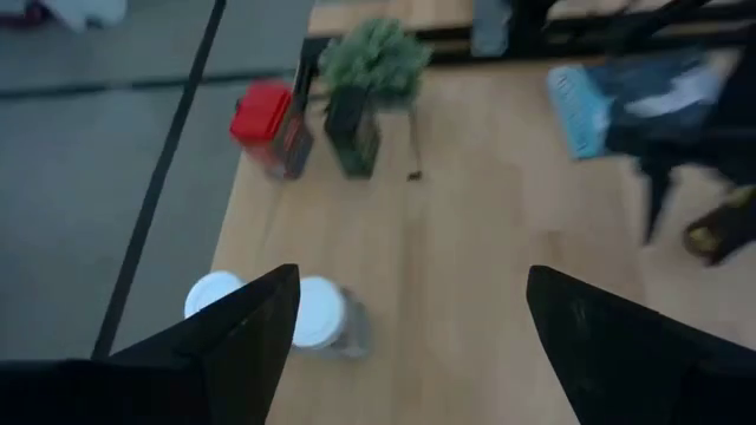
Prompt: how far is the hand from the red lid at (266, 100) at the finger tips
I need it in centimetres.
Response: 30.7 cm.

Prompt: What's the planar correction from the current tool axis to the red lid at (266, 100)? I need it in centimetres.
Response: Left: 12.0 cm; up: 3.5 cm.

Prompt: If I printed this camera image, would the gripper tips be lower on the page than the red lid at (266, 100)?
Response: Yes.

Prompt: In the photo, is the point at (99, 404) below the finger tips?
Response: Yes.

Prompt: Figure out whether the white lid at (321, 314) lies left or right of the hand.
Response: Left.

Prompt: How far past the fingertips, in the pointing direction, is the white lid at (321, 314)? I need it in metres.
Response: 0.108 m.

